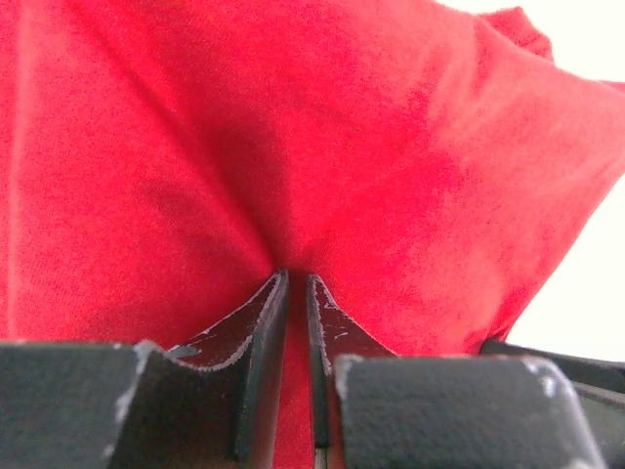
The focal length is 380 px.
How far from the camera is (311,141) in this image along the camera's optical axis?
13.3 cm

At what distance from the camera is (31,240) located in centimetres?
10.6

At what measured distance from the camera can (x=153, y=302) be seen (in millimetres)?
123

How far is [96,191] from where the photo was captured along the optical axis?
0.110 m

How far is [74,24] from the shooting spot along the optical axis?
0.330 ft

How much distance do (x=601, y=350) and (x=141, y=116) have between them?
16.51 inches

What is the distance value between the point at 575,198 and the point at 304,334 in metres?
0.167

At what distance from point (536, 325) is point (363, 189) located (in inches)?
8.26

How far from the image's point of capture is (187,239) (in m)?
0.123

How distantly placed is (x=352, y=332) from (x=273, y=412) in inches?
2.07

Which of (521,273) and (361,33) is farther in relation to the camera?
(521,273)

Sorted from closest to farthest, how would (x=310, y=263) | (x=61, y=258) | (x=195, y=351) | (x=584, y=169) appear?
(x=195, y=351) < (x=61, y=258) < (x=310, y=263) < (x=584, y=169)

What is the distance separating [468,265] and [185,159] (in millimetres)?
139

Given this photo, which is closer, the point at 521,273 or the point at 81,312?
the point at 81,312

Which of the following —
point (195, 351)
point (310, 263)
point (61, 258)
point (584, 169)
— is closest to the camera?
point (195, 351)

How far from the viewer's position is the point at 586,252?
28.0 cm

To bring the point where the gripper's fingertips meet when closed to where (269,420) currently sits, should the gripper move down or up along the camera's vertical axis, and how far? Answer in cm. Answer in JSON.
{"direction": "down", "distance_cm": 3.4}

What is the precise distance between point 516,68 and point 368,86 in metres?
0.077

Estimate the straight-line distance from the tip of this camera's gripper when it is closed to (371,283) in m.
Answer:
0.032

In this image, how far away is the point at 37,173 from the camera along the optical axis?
0.104m

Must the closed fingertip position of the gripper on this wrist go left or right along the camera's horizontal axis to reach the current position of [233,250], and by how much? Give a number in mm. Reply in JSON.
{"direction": "left", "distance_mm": 20}

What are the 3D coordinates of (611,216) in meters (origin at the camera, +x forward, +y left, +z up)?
(0.283, -0.225, 0.015)

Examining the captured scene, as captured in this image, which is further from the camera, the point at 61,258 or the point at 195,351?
the point at 61,258

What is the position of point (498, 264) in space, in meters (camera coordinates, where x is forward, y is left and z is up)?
(0.199, -0.098, -0.014)

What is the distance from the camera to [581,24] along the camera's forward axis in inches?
8.07

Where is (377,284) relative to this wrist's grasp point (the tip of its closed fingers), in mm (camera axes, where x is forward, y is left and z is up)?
(10, -33, -2)

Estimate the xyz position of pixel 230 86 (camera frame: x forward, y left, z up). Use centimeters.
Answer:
(12.0, 2.5, 4.7)
